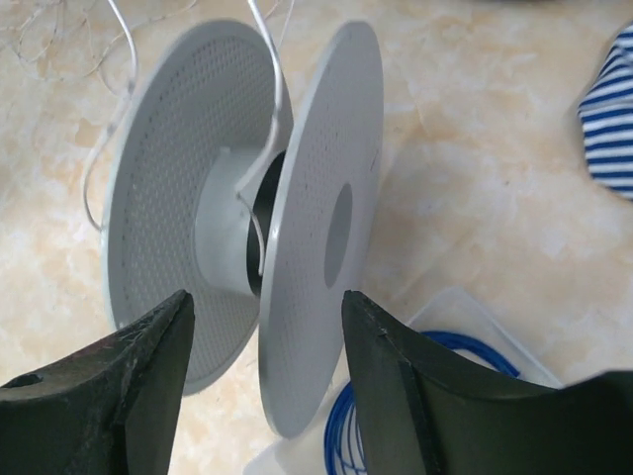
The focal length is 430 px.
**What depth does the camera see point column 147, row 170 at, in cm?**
~15.8 cm

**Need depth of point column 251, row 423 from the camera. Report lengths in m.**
~0.308 m

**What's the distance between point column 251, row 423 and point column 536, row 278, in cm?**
~22.1 cm

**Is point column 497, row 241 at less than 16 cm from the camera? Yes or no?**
no

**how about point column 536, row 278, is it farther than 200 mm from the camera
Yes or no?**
yes

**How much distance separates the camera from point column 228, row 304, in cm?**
~23.0 cm

